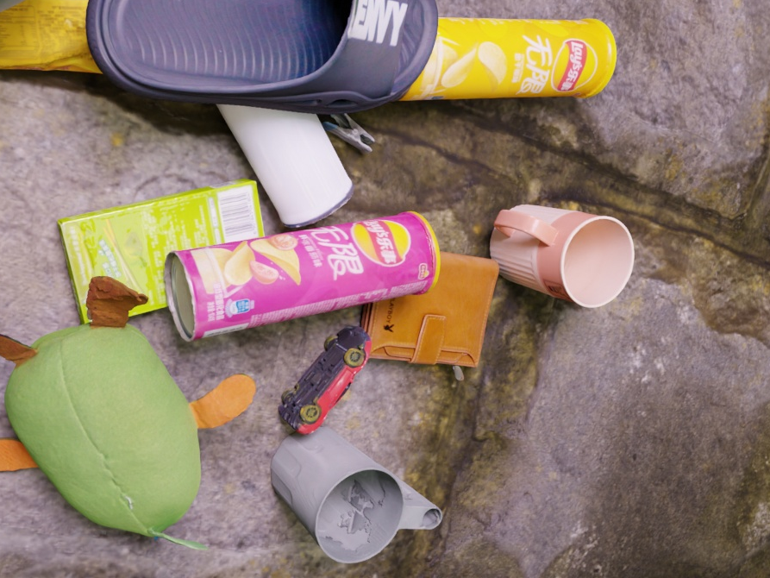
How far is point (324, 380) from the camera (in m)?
0.680
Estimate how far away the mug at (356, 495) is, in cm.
69.8
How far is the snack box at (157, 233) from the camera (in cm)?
62.5
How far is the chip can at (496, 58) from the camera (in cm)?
69.0
